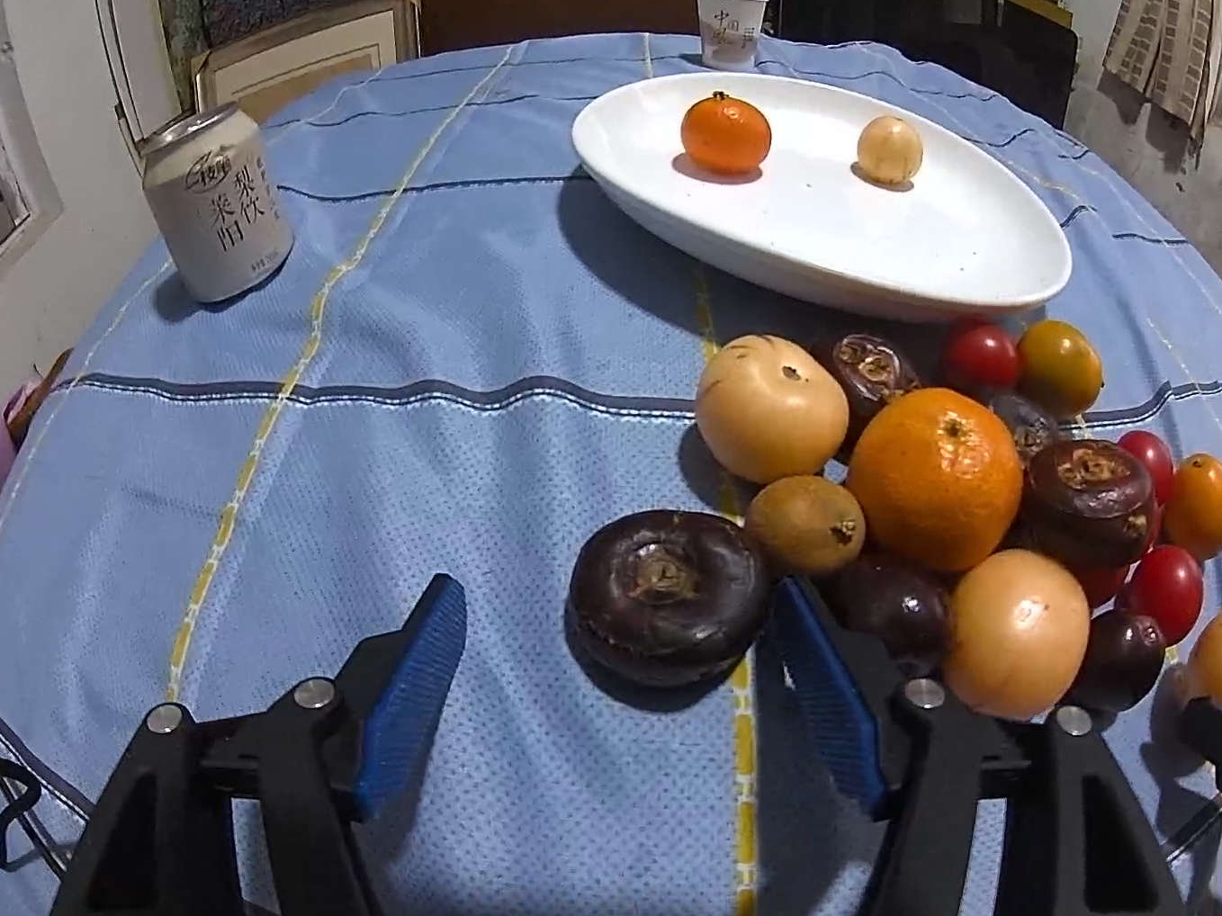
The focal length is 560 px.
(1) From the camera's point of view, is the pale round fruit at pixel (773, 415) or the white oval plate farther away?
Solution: the white oval plate
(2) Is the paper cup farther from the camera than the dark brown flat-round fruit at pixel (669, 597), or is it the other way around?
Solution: the paper cup
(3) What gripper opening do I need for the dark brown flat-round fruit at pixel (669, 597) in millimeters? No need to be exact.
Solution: 43 millimetres
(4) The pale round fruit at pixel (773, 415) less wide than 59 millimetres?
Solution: yep
